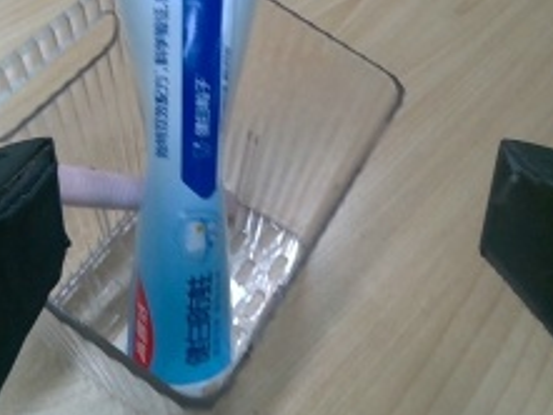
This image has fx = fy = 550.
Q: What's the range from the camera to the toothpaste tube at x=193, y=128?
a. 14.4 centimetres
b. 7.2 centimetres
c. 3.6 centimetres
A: a
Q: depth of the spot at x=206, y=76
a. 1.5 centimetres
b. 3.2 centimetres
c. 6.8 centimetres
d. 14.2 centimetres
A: d
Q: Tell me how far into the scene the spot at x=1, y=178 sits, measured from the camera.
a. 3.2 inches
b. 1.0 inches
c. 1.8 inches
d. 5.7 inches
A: a
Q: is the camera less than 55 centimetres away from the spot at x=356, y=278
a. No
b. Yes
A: b
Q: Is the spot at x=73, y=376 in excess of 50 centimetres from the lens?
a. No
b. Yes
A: a
